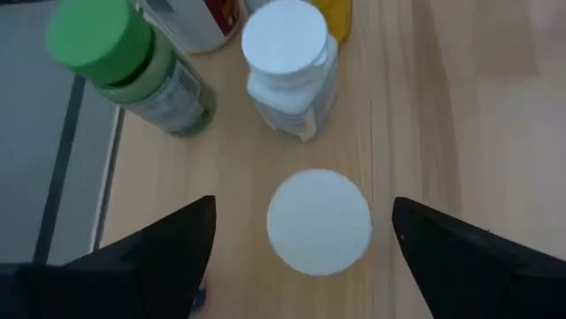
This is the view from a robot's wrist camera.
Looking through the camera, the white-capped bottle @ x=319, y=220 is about 12.2cm away.
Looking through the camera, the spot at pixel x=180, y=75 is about 16.8cm away.
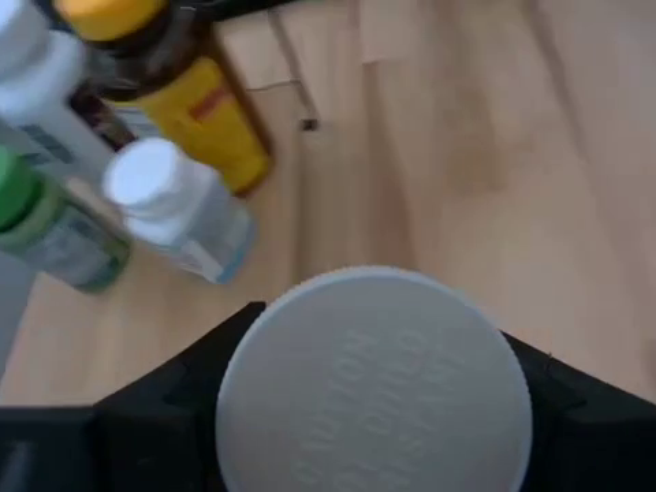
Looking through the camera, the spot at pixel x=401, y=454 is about 6.1cm away.
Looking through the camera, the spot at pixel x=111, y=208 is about 31.8cm away.
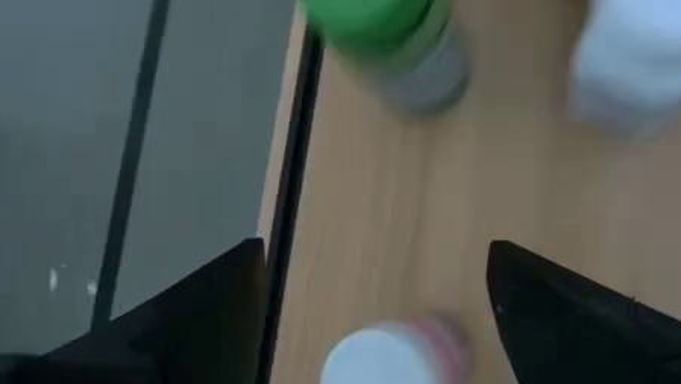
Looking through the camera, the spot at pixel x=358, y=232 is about 24.1cm away.
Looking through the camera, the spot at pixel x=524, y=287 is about 9.0cm away.
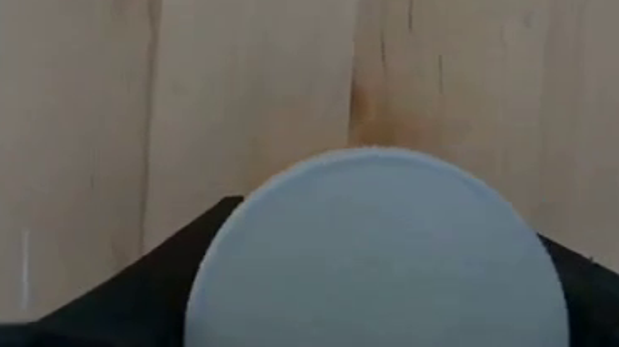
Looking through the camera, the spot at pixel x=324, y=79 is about 13.2cm away.
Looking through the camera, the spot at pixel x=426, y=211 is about 6.5cm away.
